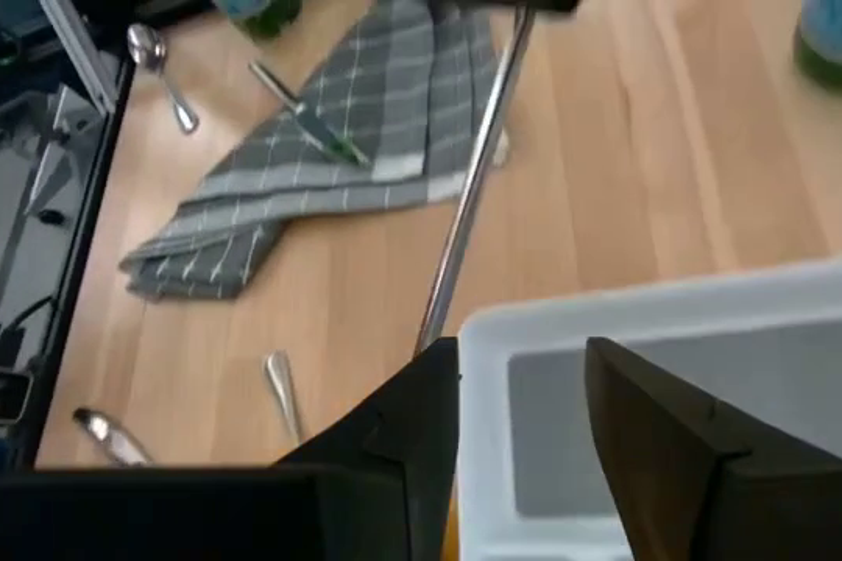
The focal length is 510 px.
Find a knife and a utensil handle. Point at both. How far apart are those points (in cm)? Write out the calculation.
Knife: at (326, 141), depth ≈ 42.0 cm
Utensil handle: at (278, 363), depth ≈ 38.3 cm
Gap across the image ≈ 17.9 cm
Depth gap = 42.0 − 38.3 = 3.7 cm
Distance = √(gap across the image² + depth gap²) = √(17.9² + 3.7²) = 18.3 cm
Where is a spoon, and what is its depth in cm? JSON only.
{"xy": [145, 45], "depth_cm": 56.3}
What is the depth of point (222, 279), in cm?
41.0
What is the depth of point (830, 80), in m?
0.31
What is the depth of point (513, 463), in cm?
30.0
